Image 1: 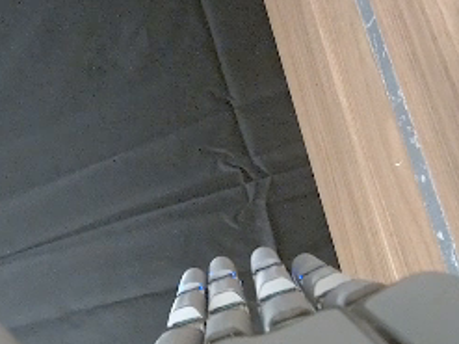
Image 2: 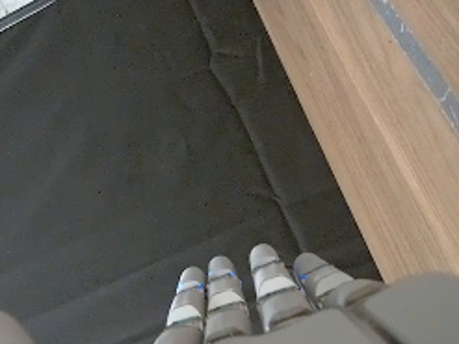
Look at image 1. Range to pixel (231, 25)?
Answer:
66.8 cm
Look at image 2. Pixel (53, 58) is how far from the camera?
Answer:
83.2 cm
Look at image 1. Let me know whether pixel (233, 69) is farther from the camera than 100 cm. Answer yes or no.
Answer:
No
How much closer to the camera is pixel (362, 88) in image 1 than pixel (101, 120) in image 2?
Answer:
34.0 cm
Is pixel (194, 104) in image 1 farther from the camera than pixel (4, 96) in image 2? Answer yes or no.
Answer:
No
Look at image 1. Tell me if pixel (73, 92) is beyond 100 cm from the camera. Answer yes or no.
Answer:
No
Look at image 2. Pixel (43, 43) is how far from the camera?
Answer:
86.2 cm
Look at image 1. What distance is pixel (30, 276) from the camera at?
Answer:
55.5 cm
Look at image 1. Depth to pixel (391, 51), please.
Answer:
32.6 cm
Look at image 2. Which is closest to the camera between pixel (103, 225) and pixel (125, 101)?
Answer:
Pixel (103, 225)
